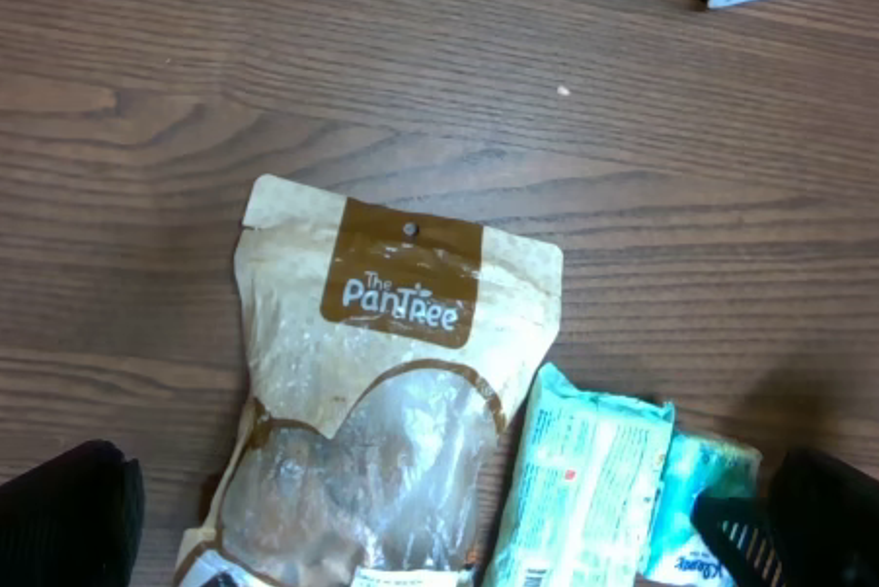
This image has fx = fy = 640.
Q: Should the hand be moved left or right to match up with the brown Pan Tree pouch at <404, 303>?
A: Left, that's it.
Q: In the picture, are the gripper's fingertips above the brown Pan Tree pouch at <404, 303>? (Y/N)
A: N.
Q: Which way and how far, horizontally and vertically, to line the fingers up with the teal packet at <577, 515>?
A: It needs 6.9 cm right and 17.7 cm down.
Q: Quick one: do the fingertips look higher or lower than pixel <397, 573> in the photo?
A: The fingertips are higher in the photo.
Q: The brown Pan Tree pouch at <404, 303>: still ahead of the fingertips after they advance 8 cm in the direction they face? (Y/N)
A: Y.
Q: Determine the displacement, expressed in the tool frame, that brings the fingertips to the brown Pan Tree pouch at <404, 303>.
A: Move 1.5 cm left, 7.3 cm down and 17.9 cm forward.
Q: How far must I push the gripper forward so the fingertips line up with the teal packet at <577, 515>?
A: Around 15.1 cm to go.
